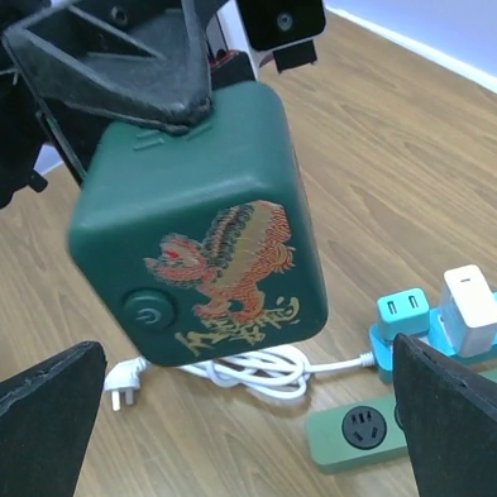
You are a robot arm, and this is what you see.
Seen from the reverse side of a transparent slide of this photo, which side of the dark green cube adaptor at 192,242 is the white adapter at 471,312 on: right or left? left
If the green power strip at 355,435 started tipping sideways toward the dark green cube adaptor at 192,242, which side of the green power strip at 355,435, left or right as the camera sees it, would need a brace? left
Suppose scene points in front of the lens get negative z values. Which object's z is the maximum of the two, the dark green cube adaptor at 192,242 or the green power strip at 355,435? the dark green cube adaptor
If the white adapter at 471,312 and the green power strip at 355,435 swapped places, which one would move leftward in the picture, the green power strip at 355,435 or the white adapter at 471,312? the white adapter
